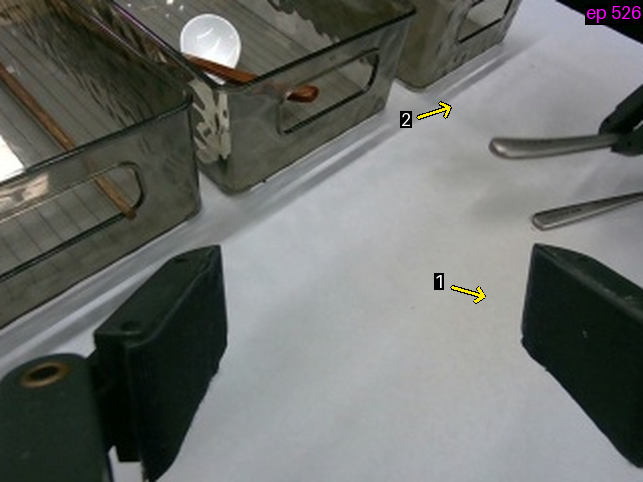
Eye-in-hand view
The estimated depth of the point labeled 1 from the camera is 244 mm.
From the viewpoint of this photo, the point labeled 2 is 346 mm away.
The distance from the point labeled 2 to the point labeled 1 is 172 mm.
